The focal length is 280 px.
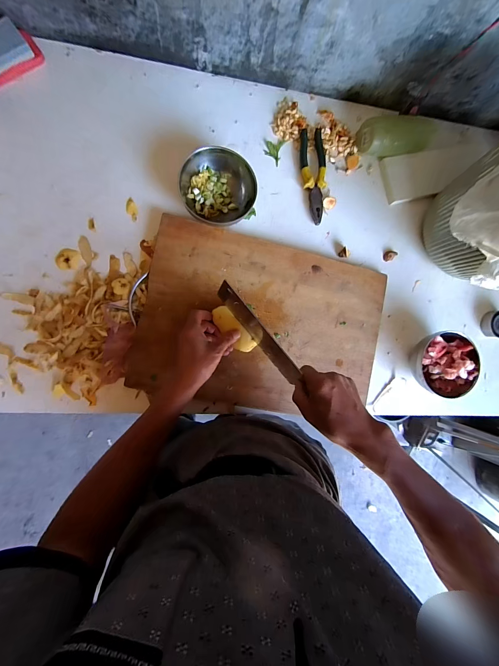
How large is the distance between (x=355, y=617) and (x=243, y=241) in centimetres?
53.3

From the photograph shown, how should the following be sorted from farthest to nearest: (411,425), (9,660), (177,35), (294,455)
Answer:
(411,425)
(177,35)
(294,455)
(9,660)

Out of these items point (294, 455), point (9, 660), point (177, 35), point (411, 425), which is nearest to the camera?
point (9, 660)

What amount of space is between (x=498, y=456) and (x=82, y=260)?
187.9cm

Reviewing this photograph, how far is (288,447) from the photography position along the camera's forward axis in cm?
44.7

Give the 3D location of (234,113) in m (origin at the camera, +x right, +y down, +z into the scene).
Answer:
(-0.031, -0.461, 0.587)

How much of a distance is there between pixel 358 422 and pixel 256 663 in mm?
261

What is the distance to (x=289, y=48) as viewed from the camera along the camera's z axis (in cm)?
52.1

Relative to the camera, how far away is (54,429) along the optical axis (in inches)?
48.64

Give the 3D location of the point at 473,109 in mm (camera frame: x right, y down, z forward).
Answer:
(514, -512, 639)

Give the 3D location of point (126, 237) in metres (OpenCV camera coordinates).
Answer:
(-0.238, -0.185, 0.541)

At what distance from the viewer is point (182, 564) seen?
9.06 inches

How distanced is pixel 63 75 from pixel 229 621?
82.6 centimetres

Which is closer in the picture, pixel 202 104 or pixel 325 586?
pixel 325 586

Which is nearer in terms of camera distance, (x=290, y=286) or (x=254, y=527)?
(x=254, y=527)

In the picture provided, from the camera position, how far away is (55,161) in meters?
0.527

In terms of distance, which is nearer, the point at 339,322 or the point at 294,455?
the point at 294,455

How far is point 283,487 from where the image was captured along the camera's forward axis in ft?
1.025

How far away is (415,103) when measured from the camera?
585 millimetres

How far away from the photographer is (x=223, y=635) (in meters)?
0.183

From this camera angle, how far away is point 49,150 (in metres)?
0.526

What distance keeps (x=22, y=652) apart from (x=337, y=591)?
0.233 metres

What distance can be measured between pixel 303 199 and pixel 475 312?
0.489m
